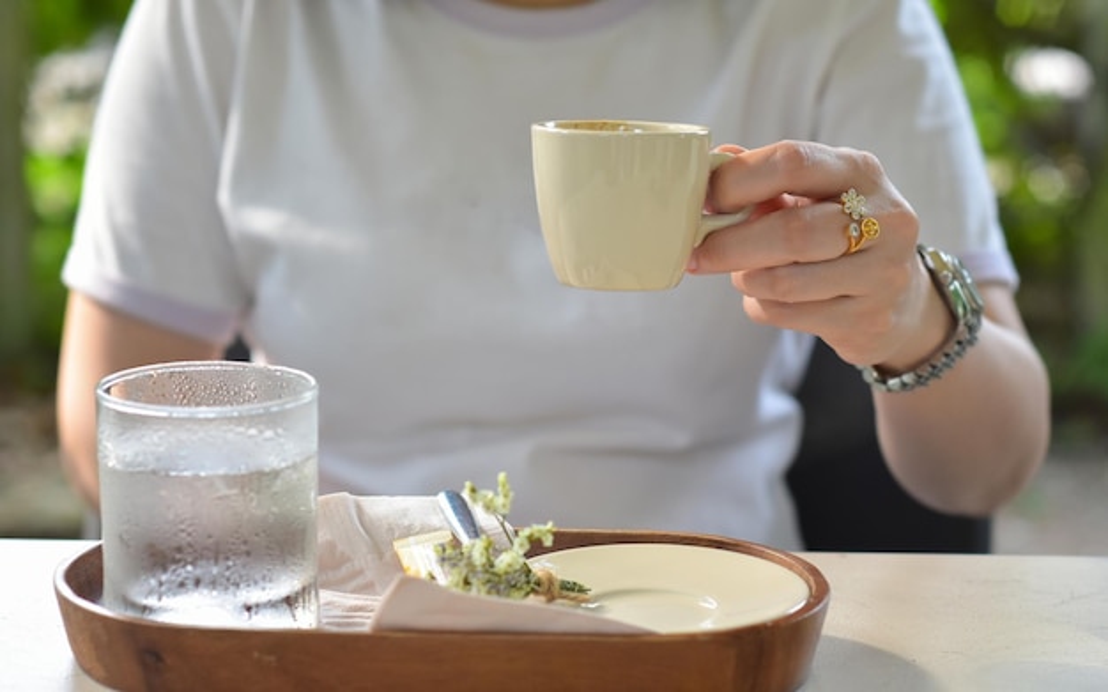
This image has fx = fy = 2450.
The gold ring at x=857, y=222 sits 0.991 m from the camera.
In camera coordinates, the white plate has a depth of 0.916 m.
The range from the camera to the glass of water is 0.850 m.
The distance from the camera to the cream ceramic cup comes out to 0.925 m.
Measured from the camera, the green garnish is 0.872 m away.
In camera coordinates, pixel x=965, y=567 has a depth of 1.020 m.
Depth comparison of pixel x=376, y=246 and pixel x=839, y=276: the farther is pixel x=376, y=246.
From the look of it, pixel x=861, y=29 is 1.273 m from the camera.
